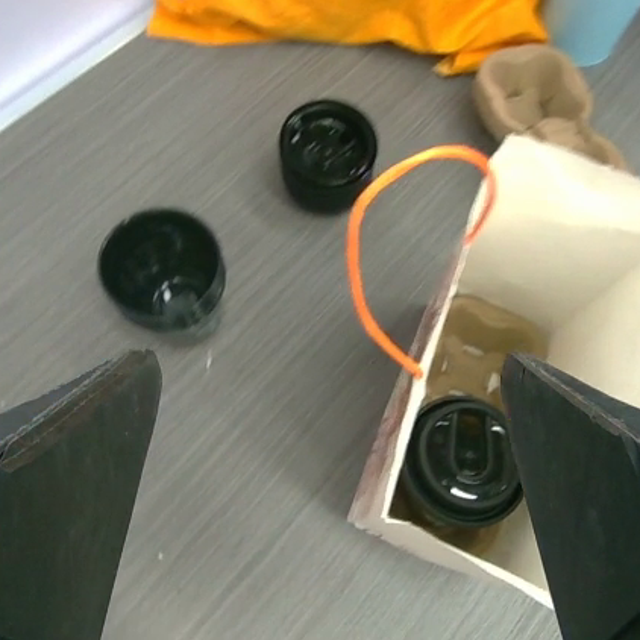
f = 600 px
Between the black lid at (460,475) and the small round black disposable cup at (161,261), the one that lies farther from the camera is the small round black disposable cup.
